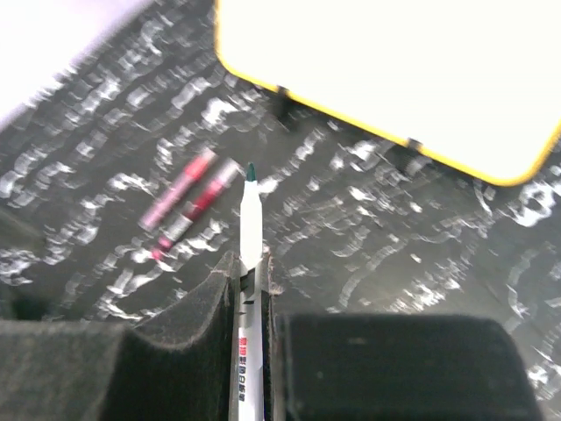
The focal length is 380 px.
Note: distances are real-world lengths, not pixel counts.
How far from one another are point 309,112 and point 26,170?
0.41 meters

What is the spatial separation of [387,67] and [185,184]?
0.25 m

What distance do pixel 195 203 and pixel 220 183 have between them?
3.7 centimetres

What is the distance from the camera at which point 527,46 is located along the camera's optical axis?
270 millimetres

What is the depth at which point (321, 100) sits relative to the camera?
39.2cm

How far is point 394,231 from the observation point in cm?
36.0

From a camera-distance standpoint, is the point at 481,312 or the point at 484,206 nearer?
the point at 481,312

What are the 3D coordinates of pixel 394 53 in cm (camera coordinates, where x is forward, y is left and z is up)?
(32.7, -9.8, 13.4)

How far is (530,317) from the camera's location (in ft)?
1.01

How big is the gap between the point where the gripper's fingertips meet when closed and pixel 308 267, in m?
0.23

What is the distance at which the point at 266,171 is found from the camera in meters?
0.42

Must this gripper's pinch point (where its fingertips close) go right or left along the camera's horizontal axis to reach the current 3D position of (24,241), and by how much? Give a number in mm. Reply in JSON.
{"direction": "left", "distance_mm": 137}

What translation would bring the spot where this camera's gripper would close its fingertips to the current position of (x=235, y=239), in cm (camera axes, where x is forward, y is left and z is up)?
(25.5, 3.7, -1.2)

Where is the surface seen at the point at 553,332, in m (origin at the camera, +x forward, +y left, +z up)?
(0.300, -0.214, -0.096)

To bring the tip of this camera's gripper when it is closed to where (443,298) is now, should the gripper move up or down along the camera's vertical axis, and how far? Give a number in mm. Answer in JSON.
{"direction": "down", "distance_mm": 57}

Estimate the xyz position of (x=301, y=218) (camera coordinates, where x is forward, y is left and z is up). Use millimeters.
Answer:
(391, -21, -9)

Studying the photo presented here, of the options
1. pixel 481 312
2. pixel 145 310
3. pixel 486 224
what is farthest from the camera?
pixel 145 310

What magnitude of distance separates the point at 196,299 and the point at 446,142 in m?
0.30

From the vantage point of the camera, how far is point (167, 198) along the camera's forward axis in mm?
439

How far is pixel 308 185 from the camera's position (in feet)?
1.31

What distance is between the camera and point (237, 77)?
0.48 m

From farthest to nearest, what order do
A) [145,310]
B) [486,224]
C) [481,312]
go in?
[145,310], [486,224], [481,312]

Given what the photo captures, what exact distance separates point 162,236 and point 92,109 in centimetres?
24.3

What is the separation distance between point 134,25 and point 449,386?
65.4 centimetres

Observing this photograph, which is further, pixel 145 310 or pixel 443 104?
pixel 145 310

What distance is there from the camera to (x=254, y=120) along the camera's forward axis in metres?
0.45

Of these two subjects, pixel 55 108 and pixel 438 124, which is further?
pixel 55 108
